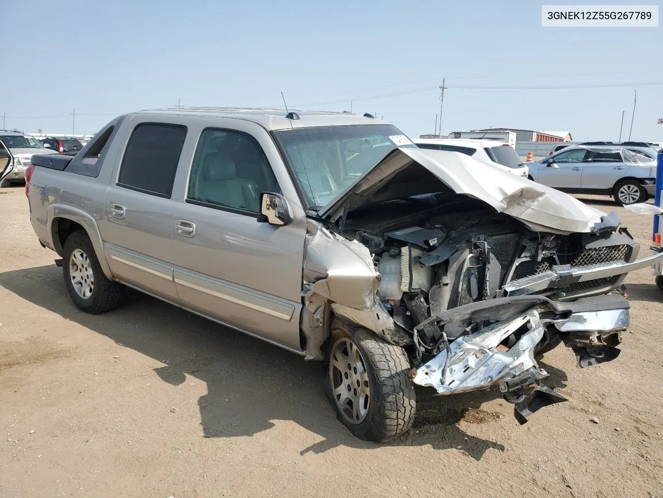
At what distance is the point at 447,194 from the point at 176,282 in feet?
7.31

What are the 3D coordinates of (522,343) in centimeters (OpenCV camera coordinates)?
(109, 54, 325)

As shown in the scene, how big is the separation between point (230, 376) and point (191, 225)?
121 centimetres

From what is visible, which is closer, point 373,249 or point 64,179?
point 373,249

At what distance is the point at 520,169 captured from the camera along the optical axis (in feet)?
41.1

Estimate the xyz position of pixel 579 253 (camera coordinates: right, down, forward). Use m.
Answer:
(1.73, 0.03, 3.96)

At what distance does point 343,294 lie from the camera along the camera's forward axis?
328 centimetres

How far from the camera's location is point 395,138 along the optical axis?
5004 mm

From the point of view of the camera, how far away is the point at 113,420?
382cm

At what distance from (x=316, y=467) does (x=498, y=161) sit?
32.4 ft

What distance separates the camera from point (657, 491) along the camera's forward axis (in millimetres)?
3072

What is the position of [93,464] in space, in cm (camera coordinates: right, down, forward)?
(-140, 127, 335)

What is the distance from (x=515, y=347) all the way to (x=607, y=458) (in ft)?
2.99

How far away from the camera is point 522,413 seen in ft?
10.5

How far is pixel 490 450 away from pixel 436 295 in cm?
100

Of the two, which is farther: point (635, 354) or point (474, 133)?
point (474, 133)

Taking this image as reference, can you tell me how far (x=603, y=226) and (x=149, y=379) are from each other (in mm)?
3520

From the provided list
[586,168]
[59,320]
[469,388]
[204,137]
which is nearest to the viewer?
[469,388]

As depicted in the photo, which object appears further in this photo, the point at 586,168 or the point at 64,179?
the point at 586,168

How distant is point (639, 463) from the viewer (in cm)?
332

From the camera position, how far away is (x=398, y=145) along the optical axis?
4.91 metres

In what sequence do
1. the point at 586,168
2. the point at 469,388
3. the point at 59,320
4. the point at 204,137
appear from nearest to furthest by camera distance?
the point at 469,388 < the point at 204,137 < the point at 59,320 < the point at 586,168

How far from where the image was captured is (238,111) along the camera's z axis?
4.76m
